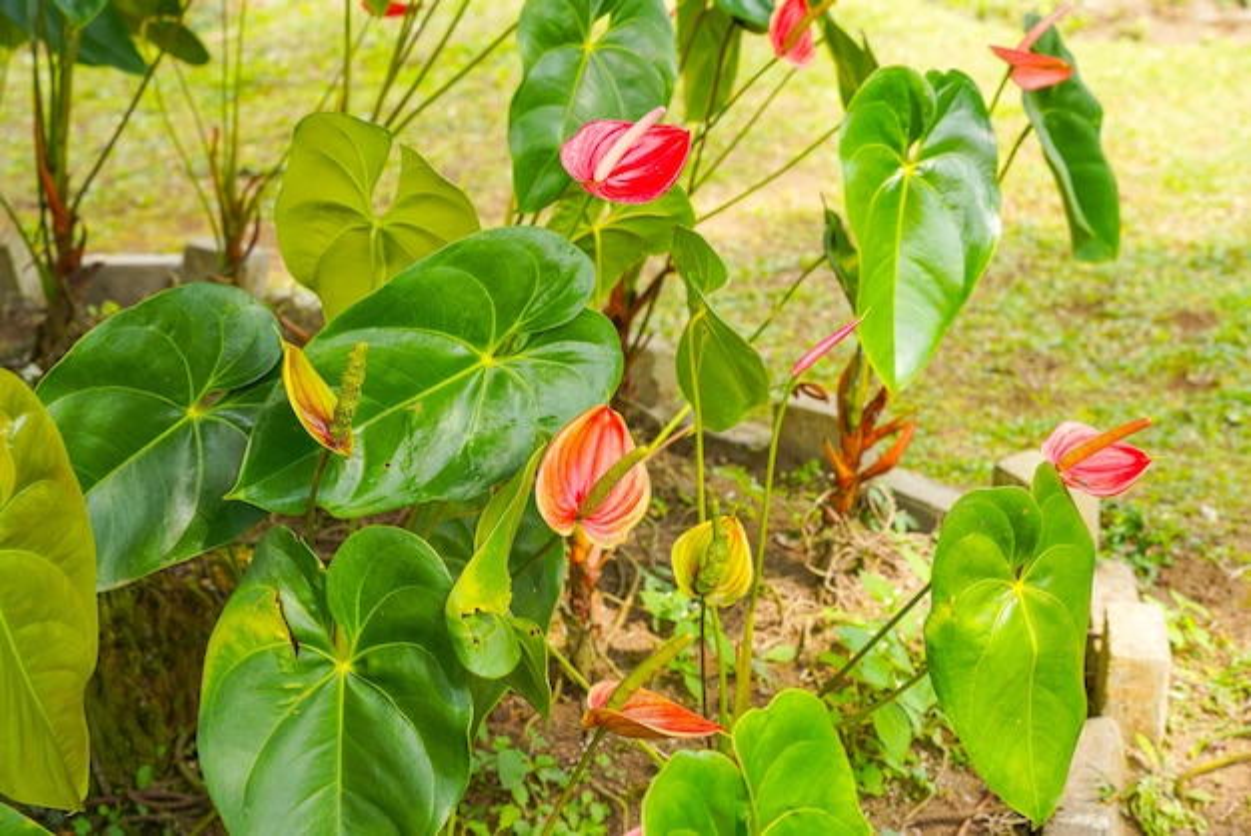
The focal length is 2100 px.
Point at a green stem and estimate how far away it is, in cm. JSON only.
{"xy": [758, 575], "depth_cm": 163.8}
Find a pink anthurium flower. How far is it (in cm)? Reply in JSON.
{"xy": [584, 475], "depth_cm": 138.1}
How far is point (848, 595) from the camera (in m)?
2.116
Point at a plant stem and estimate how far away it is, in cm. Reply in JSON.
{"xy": [872, 643], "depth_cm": 156.9}
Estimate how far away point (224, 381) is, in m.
1.493
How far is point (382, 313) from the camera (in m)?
1.432
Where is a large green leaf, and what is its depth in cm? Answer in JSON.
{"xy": [446, 379], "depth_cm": 144.5}
